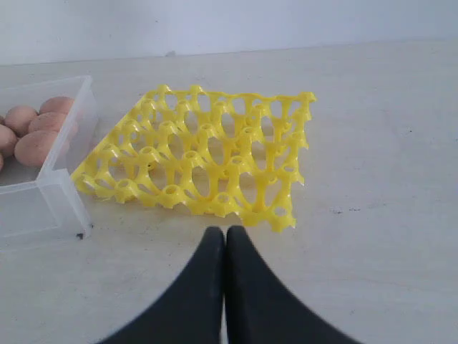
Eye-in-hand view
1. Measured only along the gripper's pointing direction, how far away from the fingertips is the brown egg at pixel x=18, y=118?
Around 35.4 cm.
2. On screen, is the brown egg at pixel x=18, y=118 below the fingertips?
No.
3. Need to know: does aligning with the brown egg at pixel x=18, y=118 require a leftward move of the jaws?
Yes.
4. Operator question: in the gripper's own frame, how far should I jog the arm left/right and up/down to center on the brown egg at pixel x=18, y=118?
26.8 cm to the left; 4.3 cm down.
